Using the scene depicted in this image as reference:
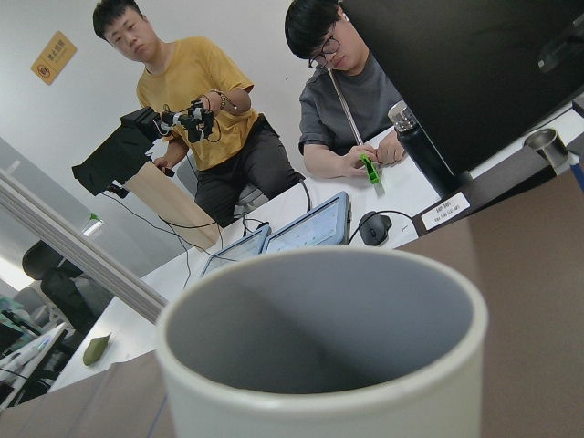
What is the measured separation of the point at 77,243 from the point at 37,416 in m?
0.837

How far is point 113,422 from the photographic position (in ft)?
3.034

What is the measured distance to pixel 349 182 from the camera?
1226 millimetres

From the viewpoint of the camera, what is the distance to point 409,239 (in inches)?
33.76

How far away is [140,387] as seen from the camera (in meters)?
0.958

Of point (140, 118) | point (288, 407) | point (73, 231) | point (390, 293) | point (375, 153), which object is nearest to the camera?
point (288, 407)

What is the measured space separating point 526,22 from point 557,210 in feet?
0.822

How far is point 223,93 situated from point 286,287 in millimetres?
1772

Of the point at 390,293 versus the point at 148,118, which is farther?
the point at 148,118

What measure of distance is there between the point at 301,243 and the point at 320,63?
2.013 feet

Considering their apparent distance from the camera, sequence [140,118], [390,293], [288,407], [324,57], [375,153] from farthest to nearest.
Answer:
[140,118] > [324,57] > [375,153] > [390,293] > [288,407]

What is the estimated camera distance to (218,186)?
6.437ft

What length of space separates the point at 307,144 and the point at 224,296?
1.353 metres

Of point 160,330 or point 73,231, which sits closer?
point 160,330

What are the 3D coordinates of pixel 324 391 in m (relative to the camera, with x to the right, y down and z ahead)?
(0.012, 0.065, 0.157)

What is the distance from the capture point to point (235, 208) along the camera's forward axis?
2008 mm

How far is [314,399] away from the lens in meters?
0.081

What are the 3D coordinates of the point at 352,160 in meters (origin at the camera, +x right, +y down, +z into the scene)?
(0.161, -0.156, 1.145)

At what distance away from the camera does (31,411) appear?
138.0 cm

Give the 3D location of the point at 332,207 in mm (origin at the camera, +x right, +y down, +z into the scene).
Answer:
(105, -27, 1120)

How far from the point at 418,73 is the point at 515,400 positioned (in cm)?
40.7

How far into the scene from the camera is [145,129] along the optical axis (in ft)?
4.627

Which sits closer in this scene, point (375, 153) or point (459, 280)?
point (459, 280)
